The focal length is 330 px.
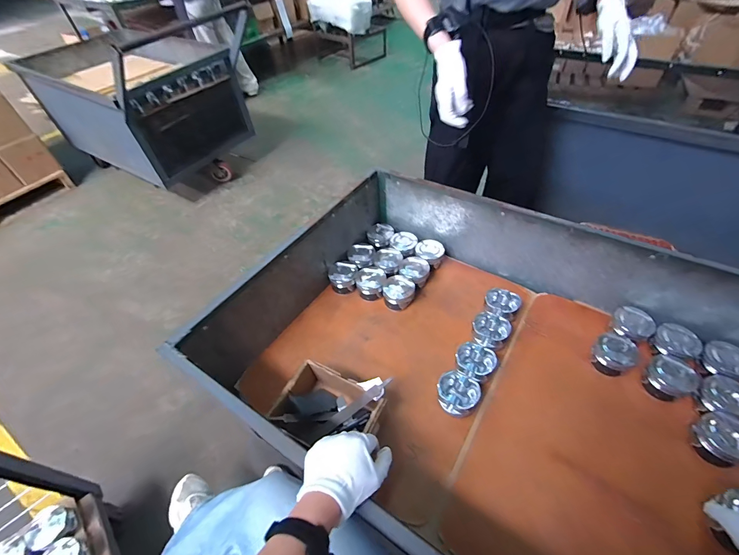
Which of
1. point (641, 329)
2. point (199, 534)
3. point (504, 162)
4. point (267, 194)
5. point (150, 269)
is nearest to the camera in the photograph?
point (199, 534)

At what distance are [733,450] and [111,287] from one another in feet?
6.975

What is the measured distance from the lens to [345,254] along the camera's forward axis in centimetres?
99.5

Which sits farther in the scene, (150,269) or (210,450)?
(150,269)

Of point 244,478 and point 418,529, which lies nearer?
point 418,529

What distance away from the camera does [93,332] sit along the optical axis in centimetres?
141.9

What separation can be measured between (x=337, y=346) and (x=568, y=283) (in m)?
0.619

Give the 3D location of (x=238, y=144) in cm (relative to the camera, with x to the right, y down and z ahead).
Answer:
(-89.5, -91.2, 228.0)

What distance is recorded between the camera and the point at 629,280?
778mm

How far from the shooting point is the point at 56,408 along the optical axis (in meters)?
1.217

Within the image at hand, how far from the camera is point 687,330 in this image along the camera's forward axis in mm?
753

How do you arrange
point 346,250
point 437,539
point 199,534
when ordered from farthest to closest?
point 346,250, point 199,534, point 437,539

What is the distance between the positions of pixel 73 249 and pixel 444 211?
2.060 meters

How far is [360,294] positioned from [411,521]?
52.7 cm

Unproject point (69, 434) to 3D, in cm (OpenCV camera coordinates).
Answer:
(-104.7, 54.9, 116.2)

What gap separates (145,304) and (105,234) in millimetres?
695

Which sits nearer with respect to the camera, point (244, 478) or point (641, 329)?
point (641, 329)

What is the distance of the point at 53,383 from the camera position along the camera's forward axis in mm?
1275

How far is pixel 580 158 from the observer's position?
139.9 cm

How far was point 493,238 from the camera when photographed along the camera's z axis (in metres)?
0.904

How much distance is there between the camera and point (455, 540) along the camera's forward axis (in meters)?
0.569

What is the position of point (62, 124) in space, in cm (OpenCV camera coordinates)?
(-184.5, -91.6, 199.9)

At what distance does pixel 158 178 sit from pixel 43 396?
3.706ft
